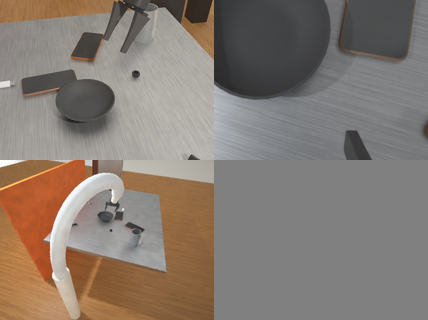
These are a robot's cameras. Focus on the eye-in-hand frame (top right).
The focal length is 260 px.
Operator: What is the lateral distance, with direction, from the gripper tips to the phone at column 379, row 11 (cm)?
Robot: right: 10.8
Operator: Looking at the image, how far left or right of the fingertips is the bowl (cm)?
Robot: left: 1.8
